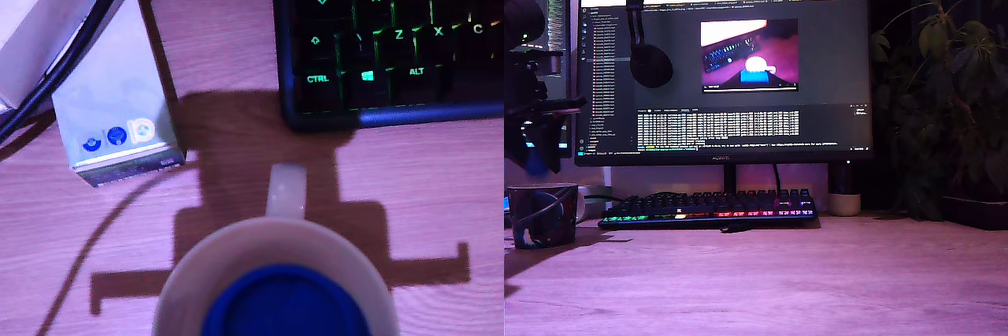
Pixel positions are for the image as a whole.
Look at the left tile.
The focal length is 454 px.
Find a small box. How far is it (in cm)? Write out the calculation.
Location: (118, 126)
Edges: (54, 102), (162, 74)
Apparent size = sqrt((162 - 54)**2 + (102 - 74)**2) = 112 px
Real size ~ 5.1 cm
Distance from the camera = focal length * real size / apparent size = 454 * 5.1 / 112 = 20.7 cm
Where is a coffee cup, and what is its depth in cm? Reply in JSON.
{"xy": [182, 287], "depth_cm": 15.5}
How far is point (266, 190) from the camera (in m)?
0.237
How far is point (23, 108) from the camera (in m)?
0.204
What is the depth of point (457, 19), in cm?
22.0
